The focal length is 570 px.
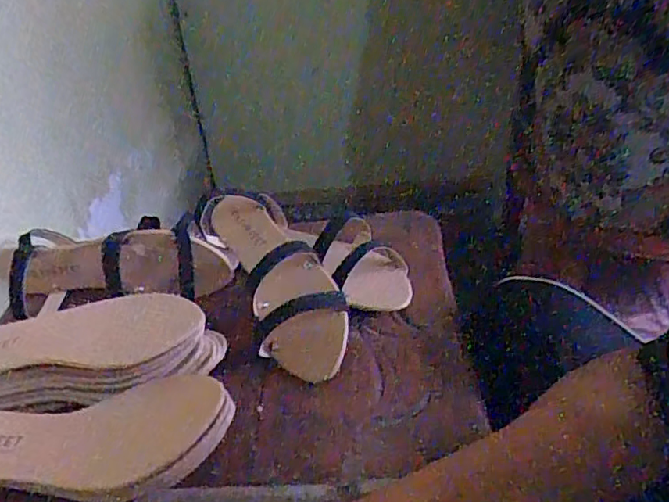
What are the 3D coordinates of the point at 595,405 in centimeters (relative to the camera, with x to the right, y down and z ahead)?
(17.7, 10.5, 38.5)

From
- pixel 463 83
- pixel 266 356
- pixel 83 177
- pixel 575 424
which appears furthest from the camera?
pixel 83 177

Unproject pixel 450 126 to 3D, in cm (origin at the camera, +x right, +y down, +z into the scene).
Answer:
(9.8, -10.5, 47.8)

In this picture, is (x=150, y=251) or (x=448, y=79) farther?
(x=150, y=251)

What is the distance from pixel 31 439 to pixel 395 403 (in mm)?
264

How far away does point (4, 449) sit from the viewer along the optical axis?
0.389 metres

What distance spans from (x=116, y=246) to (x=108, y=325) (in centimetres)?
9.8

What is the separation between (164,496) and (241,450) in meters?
0.061

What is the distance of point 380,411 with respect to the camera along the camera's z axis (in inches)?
17.28

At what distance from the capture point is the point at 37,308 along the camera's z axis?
55.7 cm

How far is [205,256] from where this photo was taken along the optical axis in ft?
1.735

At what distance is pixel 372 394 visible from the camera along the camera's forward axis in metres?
0.451

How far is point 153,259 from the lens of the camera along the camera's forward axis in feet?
1.724

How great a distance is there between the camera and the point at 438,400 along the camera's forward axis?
0.444 metres

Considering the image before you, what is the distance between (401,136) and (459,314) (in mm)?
186

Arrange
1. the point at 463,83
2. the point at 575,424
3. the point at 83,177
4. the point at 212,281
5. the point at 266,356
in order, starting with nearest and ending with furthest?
the point at 575,424 → the point at 463,83 → the point at 266,356 → the point at 212,281 → the point at 83,177

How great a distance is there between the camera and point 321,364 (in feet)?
1.534

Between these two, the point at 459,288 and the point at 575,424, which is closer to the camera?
the point at 575,424

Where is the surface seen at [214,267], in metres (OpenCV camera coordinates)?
(-0.113, 0.015, 0.533)

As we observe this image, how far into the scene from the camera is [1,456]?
0.383 metres

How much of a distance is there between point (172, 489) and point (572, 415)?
0.274 meters

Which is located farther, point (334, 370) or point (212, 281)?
point (212, 281)

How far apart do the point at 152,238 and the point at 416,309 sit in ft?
0.818
